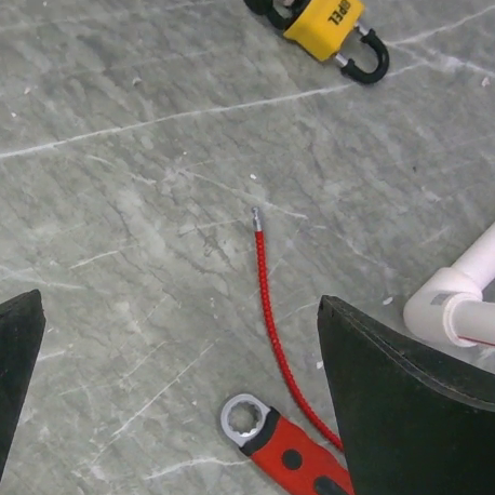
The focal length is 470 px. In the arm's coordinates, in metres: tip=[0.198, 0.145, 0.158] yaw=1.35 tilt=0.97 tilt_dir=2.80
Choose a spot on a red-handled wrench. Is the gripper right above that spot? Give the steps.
Red-handled wrench: pixel (297, 463)
Spot straight below the gripper: (149, 295)
Offset right in the picture ≈ 0.093 m
Offset up in the picture ≈ -0.105 m
Picture right, in the arm's axes = (cos(yaw), sin(yaw)) = (cos(1.35), sin(1.35)) = (0.219, 0.976)
Picture up, in the arm's axes = (-sin(yaw), cos(yaw)) = (-0.976, 0.219)
Move = offset right × picture right + offset up × picture up = 0.093 × (0.219, 0.976) + (-0.105) × (-0.976, 0.219) = (0.123, 0.068) m
Target = tip + move = (0.198, 0.145) + (0.123, 0.068) = (0.321, 0.213) m
Length of the move = √(0.123² + 0.068²) = 0.141 m
Lined up (within 0.02 m)? 0.141 ≥ 0.02, so no
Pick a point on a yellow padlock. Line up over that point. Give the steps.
Yellow padlock: pixel (317, 14)
Spot straight below the gripper: (149, 295)
Offset right in the picture ≈ 0.105 m
Offset up in the picture ≈ 0.181 m
Picture right, in the arm's axes = (cos(yaw), sin(yaw)) = (cos(1.35), sin(1.35)) = (0.219, 0.976)
Picture up, in the arm's axes = (-sin(yaw), cos(yaw)) = (-0.976, 0.219)
Move = offset right × picture right + offset up × picture up = 0.105 × (0.219, 0.976) + 0.181 × (-0.976, 0.219) = (-0.154, 0.142) m
Target = tip + move = (0.198, 0.145) + (-0.154, 0.142) = (0.044, 0.287) m
Length of the move = √((-0.154)² + 0.142²) = 0.209 m
Already lined up (within 0.02 m)? 0.209 ≥ 0.02, so no
